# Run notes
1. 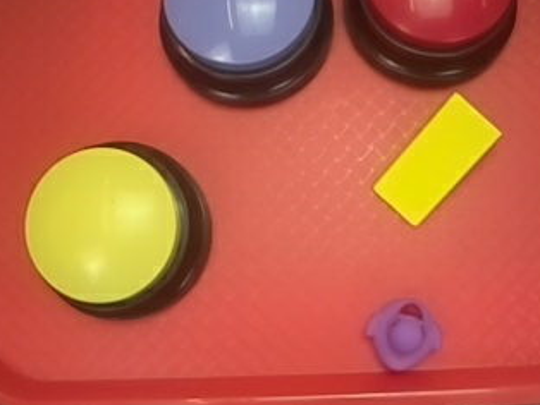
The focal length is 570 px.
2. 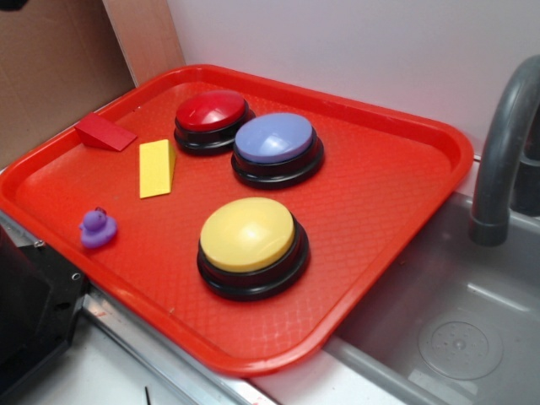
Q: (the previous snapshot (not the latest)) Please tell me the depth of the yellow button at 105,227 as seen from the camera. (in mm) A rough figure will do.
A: Approximately 249 mm.
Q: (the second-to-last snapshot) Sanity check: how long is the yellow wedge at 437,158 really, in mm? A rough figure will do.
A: Approximately 62 mm.
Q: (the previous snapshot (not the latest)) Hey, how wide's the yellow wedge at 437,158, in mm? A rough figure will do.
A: Approximately 31 mm.
